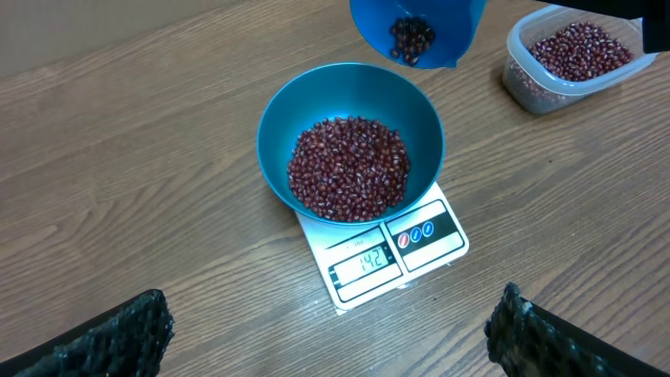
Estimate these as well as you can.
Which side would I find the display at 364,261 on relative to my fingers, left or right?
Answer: right
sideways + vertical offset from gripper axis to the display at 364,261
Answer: right: 1.1 in / down: 5.6 in
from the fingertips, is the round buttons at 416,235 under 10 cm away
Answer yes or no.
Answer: no
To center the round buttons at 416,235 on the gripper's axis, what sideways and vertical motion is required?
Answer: right: 3.3 in / down: 4.9 in
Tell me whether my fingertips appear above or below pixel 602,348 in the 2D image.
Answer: above
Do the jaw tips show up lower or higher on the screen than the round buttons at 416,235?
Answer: lower
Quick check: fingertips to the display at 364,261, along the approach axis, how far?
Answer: 8.1 in
